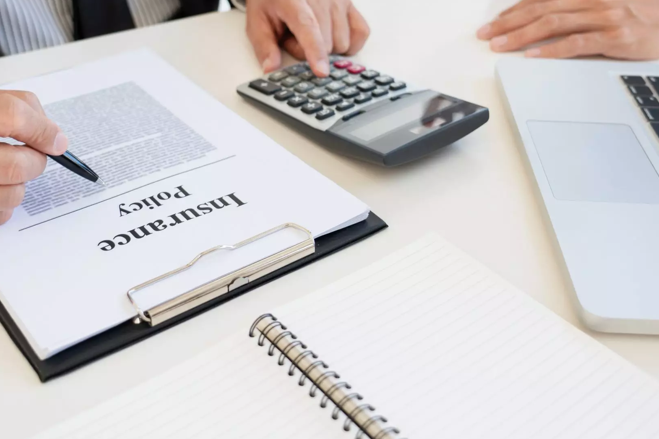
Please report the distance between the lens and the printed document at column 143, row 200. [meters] I'd say 0.517 metres.
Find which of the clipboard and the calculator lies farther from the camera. The calculator is the farther one.
